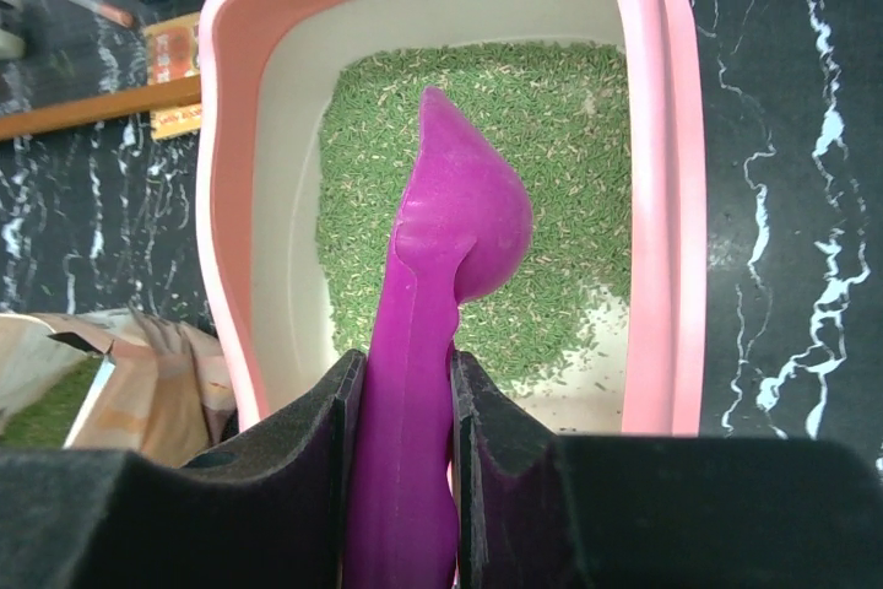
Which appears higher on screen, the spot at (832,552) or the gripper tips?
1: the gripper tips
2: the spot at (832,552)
1: the gripper tips

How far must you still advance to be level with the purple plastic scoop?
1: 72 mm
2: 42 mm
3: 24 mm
2: 42 mm

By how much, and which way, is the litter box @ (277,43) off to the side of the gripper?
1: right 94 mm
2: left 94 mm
2: left 94 mm

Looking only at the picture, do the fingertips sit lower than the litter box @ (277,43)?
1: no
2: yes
2: yes

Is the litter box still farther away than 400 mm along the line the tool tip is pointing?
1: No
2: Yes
1: No

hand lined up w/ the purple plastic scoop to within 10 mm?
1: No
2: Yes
1: No

